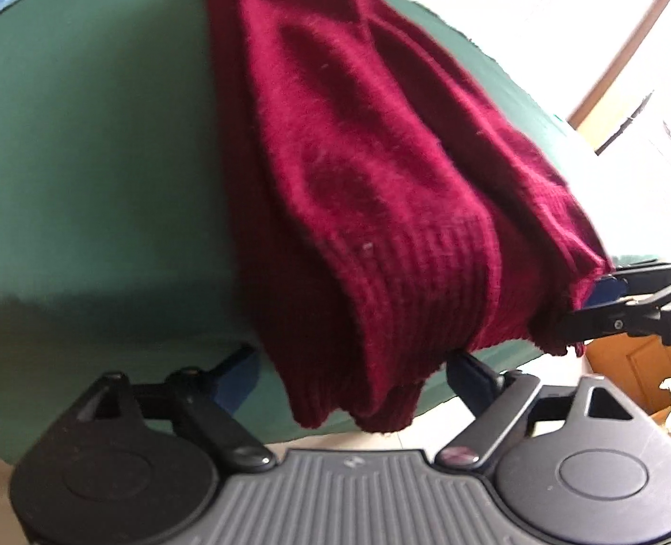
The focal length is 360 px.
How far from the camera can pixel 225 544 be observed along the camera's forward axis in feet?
0.129

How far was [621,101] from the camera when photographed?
3.261 ft

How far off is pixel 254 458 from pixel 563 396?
0.249 ft

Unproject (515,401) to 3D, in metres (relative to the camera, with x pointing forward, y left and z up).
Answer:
(0.077, -0.044, -0.032)

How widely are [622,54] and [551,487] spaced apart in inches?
61.46

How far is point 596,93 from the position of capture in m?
0.982

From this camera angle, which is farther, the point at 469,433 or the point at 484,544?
the point at 469,433

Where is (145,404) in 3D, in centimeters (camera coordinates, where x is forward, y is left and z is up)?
(8.0, 5.0, -3.5)

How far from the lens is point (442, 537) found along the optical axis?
0.134 feet

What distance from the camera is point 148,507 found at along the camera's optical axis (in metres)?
0.044

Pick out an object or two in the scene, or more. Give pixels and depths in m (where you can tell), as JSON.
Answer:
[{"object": "dark red knitted sweater", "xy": [370, 178]}, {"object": "green table", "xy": [84, 140]}, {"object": "wooden door", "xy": [632, 369], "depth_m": 1.056}]

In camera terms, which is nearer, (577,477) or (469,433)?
(577,477)

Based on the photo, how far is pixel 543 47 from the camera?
82.2 cm

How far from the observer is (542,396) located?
0.255 feet

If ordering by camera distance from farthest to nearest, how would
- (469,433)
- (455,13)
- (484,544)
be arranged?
(455,13), (469,433), (484,544)

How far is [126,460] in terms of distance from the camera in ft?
0.177

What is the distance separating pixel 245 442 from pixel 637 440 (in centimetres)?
8.2

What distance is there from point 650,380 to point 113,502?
1.638 meters
